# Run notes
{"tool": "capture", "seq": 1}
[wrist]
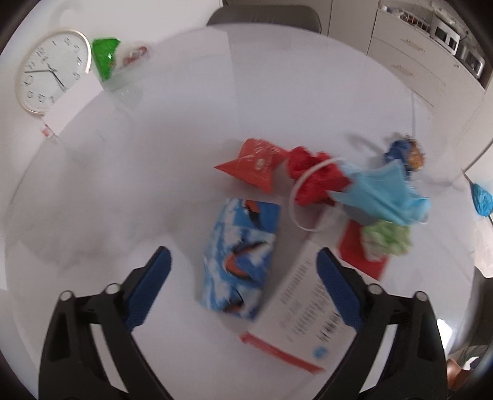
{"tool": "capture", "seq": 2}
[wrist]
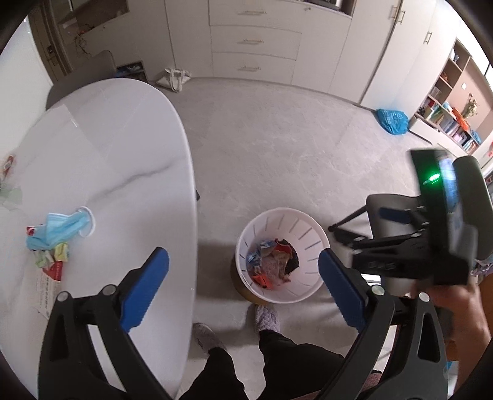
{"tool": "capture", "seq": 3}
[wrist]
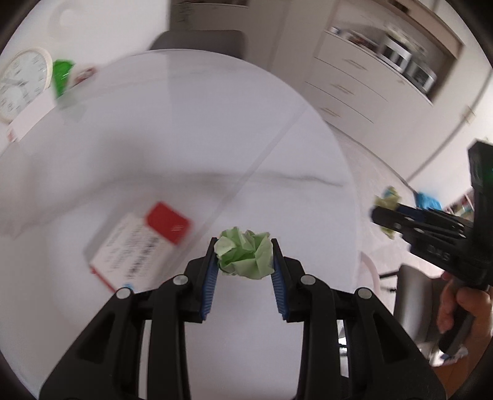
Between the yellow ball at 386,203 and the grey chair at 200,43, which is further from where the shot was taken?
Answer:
the grey chair
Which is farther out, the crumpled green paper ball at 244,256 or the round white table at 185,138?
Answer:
the round white table
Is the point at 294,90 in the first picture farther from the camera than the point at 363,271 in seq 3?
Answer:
no
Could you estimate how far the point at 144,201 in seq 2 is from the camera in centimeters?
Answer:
~27.2cm
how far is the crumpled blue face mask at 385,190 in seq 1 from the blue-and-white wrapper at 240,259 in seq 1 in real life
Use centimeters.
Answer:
~13.4cm
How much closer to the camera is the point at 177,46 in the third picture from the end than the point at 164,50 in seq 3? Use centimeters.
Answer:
17.0cm
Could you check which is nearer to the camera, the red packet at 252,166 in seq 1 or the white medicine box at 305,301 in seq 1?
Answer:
the white medicine box
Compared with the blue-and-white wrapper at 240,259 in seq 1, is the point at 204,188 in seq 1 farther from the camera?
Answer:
yes
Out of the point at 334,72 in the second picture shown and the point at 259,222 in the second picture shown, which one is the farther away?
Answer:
the point at 334,72 in the second picture shown
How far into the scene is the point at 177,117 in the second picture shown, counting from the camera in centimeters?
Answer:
~35.5cm
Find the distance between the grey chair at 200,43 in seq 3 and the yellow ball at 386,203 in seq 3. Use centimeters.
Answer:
~92.9cm
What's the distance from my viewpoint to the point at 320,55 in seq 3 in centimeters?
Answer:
~125.4cm
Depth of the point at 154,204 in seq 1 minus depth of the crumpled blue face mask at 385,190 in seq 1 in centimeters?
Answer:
~6.1cm
